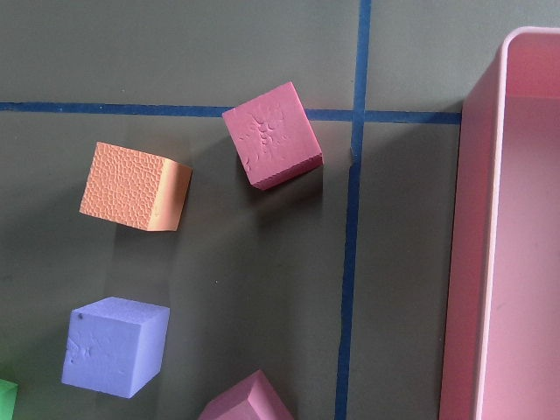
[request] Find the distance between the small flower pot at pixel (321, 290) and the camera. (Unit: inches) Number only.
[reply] Not in frame.
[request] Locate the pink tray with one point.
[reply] (490, 263)
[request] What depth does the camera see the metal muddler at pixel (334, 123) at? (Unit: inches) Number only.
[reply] No metal muddler in this image.
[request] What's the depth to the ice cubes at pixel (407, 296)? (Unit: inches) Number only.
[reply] Not in frame.
